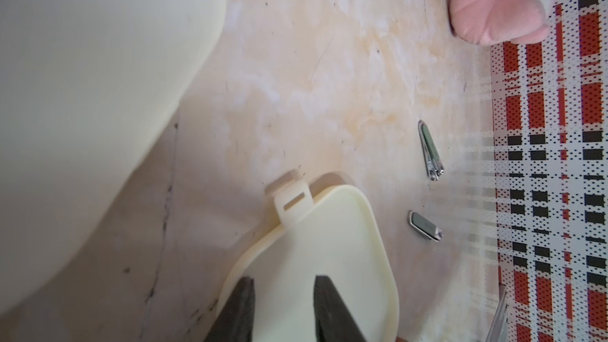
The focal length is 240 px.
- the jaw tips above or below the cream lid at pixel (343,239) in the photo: Below
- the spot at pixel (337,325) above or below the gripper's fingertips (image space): Below
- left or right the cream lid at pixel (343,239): Right
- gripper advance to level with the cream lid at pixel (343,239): 0.042 m
